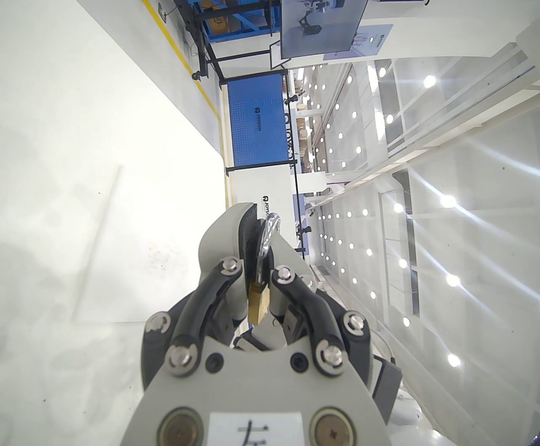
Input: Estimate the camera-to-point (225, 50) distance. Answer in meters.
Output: ~2.74 metres
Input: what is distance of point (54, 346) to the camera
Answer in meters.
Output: ~0.17 metres
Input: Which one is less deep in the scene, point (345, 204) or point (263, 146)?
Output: point (263, 146)
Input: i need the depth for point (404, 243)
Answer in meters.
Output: ~4.99 metres
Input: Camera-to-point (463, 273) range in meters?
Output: ~3.78 metres
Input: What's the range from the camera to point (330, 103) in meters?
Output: ~6.07 metres
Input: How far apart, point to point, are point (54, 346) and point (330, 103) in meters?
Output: ~7.37 metres
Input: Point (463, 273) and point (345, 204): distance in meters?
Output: ~3.60 metres
